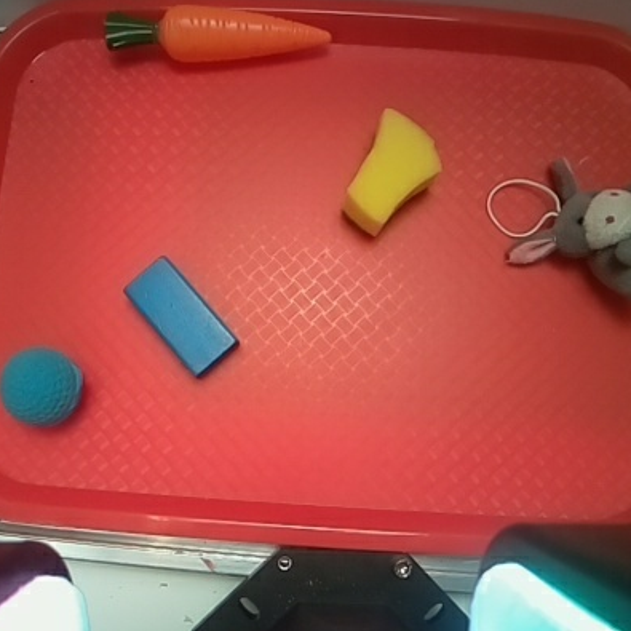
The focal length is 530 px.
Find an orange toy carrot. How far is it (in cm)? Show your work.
Position in the image: (221, 35)
Edges: (104, 35), (329, 35)
Size in pixels = 329 - 104 = 225 px
Actual size ~ 13.2 cm
Distance from the camera = focal length * actual size / size in pixels = 530 * 13.2 / 225 = 31.1 cm
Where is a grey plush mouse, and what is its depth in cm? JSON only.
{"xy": [606, 235], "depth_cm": 25.9}
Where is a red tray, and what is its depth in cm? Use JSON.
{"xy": [414, 475], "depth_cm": 28.5}
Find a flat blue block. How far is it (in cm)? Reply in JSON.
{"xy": [181, 315], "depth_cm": 28.0}
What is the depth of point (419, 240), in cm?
29.7
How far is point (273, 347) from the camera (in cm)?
29.3
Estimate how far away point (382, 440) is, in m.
0.287
